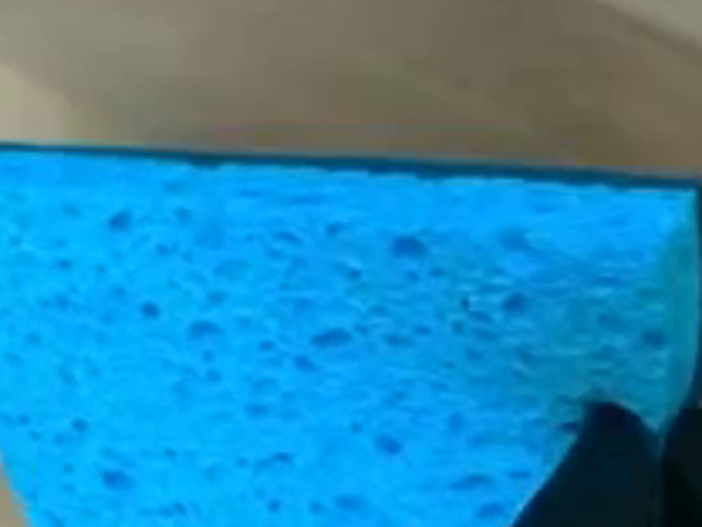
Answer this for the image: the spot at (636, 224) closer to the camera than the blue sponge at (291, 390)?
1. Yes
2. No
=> 1
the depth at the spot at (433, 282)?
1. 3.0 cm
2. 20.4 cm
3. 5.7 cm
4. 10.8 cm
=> 4
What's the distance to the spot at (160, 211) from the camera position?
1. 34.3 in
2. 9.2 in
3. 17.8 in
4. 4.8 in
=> 4
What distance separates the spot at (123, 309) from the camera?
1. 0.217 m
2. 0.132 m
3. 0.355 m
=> 2
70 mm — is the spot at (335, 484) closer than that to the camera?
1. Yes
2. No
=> 2
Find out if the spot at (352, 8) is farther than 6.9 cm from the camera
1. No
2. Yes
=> 2
